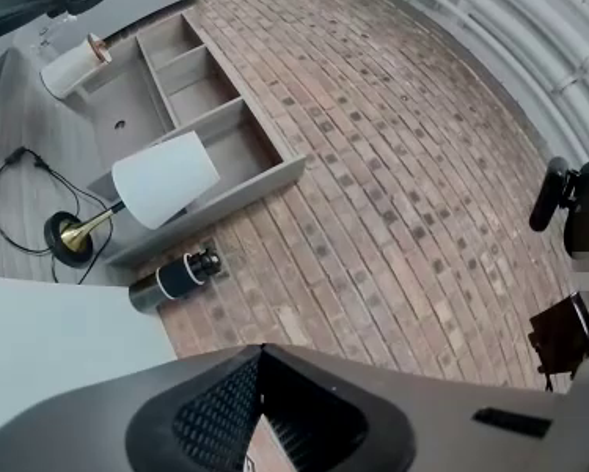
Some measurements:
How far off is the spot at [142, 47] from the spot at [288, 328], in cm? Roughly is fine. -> 116 cm
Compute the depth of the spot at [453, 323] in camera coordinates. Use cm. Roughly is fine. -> 65 cm
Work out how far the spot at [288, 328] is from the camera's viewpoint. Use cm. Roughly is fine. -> 63 cm
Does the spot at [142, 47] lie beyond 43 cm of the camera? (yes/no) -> yes
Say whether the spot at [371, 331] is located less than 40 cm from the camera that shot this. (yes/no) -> no
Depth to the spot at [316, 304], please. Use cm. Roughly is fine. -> 65 cm
